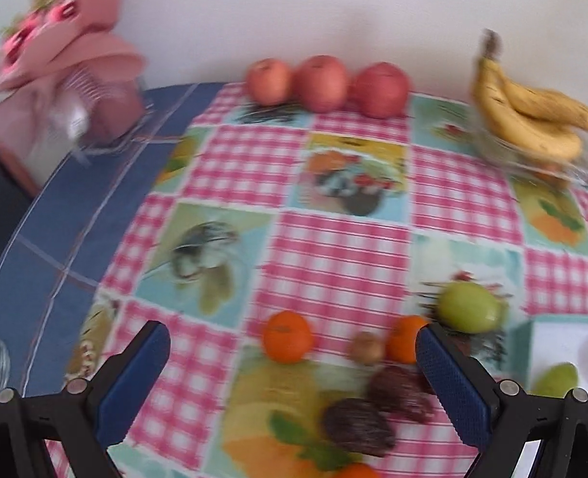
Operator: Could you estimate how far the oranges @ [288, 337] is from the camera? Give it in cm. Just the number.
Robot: 19.2
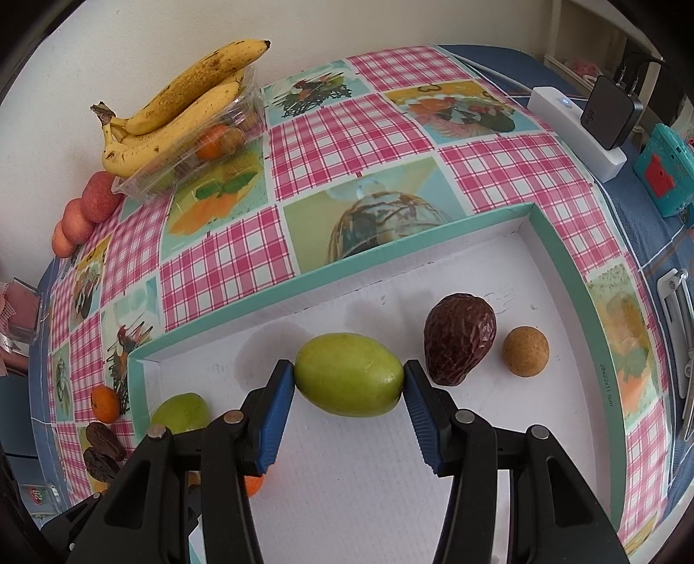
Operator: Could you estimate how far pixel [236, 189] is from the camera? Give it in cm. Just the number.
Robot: 19.7
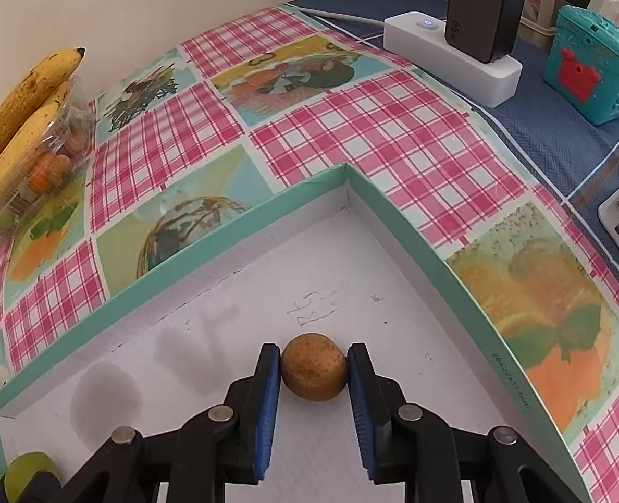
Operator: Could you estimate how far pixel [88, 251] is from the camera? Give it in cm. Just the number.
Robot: 17.4
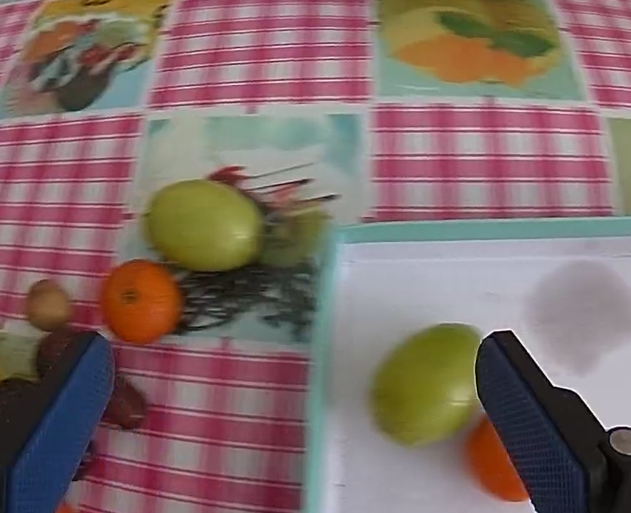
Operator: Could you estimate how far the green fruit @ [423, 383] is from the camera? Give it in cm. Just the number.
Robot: 17.0
